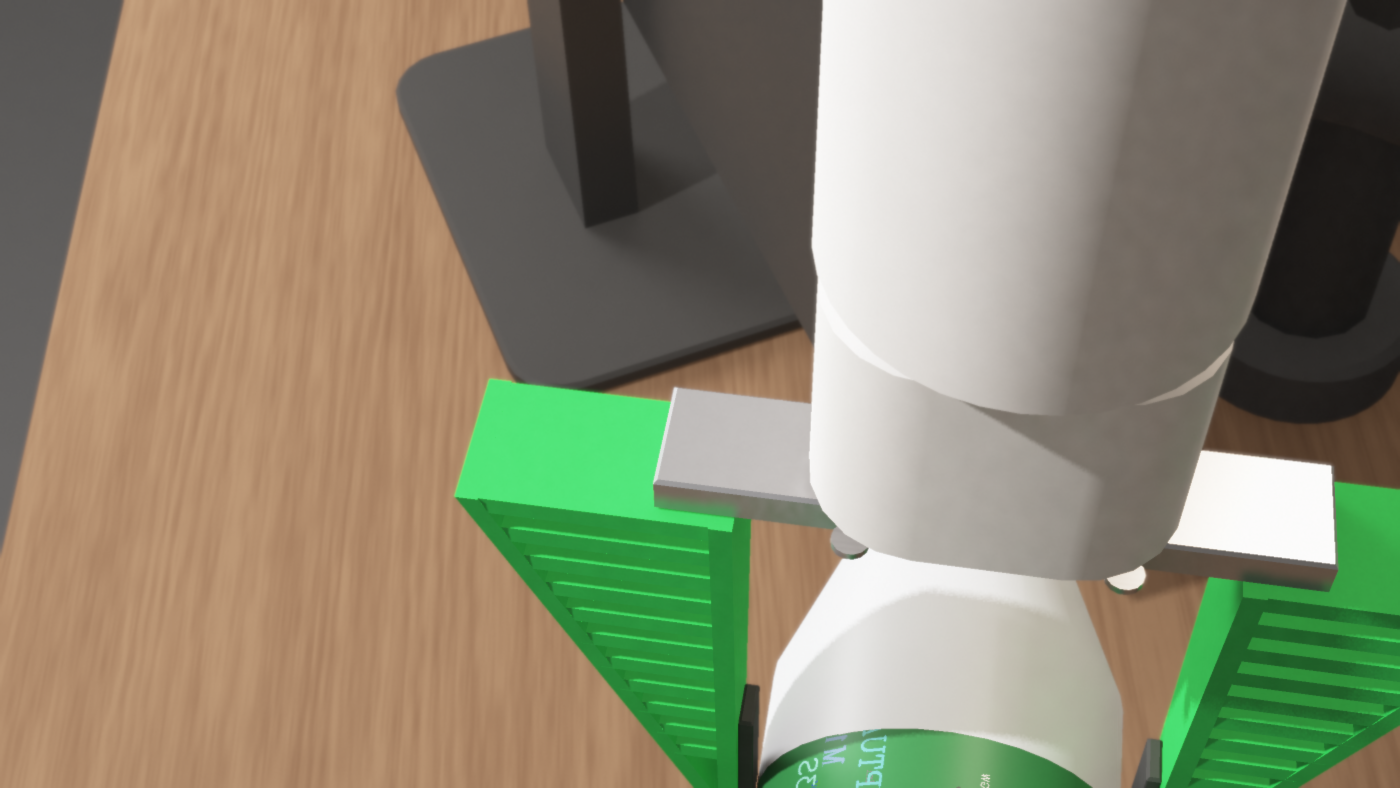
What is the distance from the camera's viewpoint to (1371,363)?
0.780 meters

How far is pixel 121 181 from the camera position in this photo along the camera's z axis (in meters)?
0.912

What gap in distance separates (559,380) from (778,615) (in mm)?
140

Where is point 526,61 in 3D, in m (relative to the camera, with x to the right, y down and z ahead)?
(-0.082, -0.157, 0.939)

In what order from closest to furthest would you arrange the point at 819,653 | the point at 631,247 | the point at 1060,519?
the point at 1060,519, the point at 819,653, the point at 631,247

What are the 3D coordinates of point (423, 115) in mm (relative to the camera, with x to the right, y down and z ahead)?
(-128, -129, 919)

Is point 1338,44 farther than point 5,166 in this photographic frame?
No

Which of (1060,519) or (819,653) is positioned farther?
(819,653)

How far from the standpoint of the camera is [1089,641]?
33.0 cm

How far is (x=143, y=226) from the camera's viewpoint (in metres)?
0.894

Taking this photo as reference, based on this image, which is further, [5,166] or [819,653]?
[5,166]

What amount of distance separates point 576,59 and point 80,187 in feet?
3.560

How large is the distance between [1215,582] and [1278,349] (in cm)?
53.6

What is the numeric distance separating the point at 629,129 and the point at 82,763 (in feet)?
1.093

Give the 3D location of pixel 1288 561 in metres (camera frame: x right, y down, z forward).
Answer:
(0.073, 0.021, 0.246)

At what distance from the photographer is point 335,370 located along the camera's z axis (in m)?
0.838

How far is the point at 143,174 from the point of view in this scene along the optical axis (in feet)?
3.001

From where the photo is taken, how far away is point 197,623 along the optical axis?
0.763 meters

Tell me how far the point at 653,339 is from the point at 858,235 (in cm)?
62.9

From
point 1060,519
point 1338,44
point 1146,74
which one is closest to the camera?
point 1146,74

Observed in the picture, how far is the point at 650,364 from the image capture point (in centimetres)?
82.4

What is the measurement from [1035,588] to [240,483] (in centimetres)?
53.1

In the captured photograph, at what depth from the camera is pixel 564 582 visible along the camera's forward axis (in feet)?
0.908
